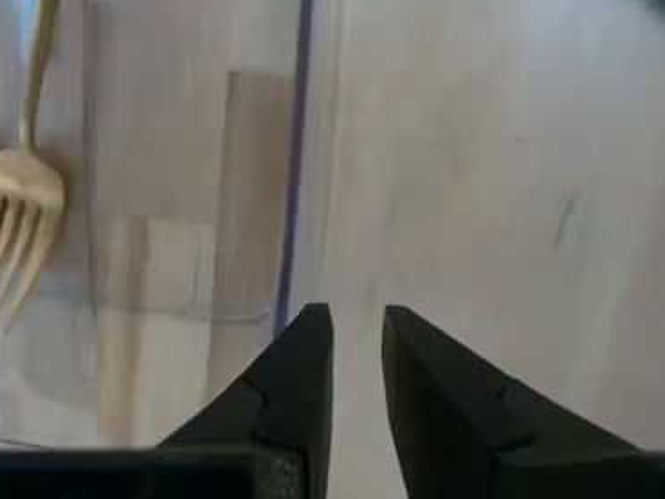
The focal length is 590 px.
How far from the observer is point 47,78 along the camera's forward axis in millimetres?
187

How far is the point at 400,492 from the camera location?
0.219m

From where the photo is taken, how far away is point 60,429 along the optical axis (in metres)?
0.229

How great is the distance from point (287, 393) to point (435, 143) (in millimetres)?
127

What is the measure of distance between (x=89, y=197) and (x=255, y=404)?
155 millimetres

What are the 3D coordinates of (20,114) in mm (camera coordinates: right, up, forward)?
(-106, 46, 191)

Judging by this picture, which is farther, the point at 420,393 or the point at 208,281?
the point at 208,281

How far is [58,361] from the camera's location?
220mm

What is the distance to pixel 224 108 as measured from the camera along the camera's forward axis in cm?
18.4

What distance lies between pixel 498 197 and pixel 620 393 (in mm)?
79

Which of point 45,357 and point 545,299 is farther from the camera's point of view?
point 45,357

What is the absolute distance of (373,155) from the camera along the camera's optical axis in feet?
0.603

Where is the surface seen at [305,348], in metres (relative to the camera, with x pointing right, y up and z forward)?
(-0.004, -0.014, 0.085)

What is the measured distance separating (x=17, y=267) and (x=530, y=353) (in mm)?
182

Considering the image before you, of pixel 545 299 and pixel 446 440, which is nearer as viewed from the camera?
pixel 446 440

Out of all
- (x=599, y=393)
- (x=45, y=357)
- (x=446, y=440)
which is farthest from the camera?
(x=45, y=357)

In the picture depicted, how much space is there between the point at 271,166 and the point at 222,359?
73 millimetres

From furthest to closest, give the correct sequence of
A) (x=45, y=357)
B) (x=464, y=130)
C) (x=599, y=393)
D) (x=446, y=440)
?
(x=45, y=357)
(x=599, y=393)
(x=464, y=130)
(x=446, y=440)

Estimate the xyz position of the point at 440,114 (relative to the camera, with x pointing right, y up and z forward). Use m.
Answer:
(0.033, 0.041, 0.178)

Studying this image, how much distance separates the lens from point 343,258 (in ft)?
0.640

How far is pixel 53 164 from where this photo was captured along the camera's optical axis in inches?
7.74

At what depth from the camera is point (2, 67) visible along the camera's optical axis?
0.188 metres

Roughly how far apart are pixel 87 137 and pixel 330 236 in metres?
0.089
